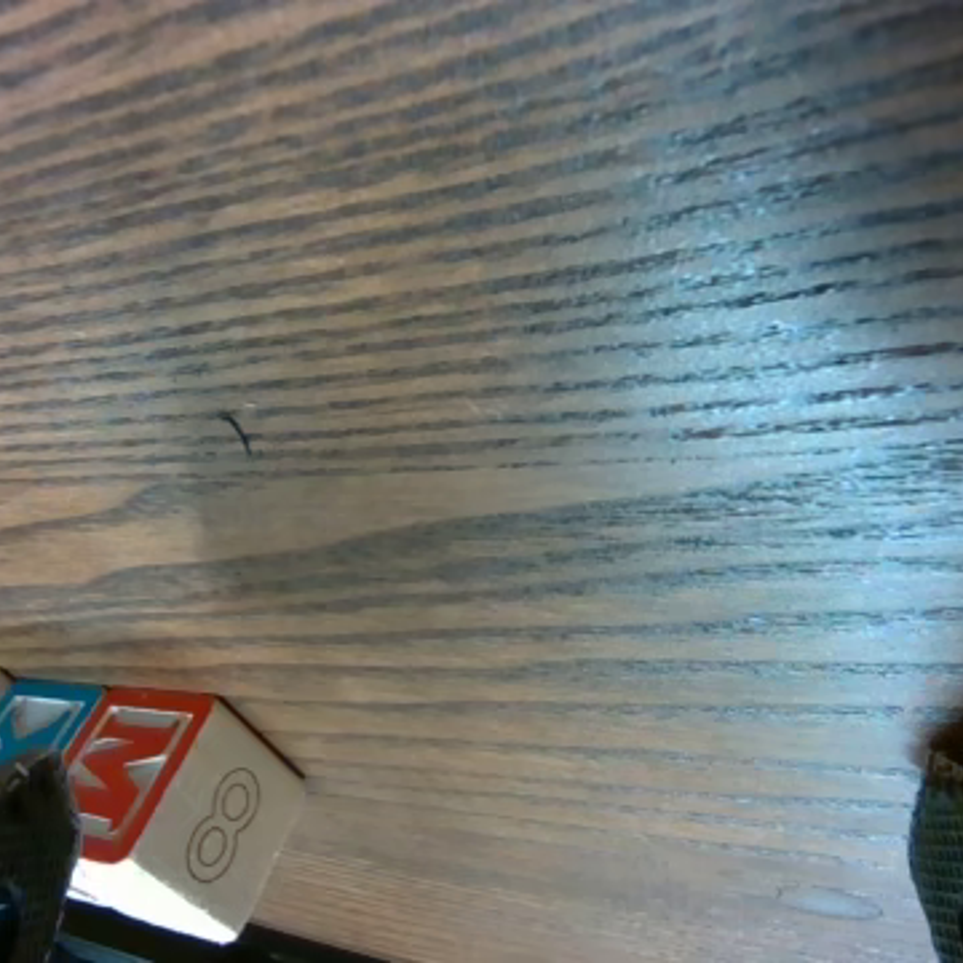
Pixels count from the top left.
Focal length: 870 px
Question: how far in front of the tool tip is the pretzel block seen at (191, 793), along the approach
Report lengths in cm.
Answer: around 3.6 cm

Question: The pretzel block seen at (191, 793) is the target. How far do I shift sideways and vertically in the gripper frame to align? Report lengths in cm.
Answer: left 4.9 cm, then down 3.6 cm

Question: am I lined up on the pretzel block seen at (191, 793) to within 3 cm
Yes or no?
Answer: no

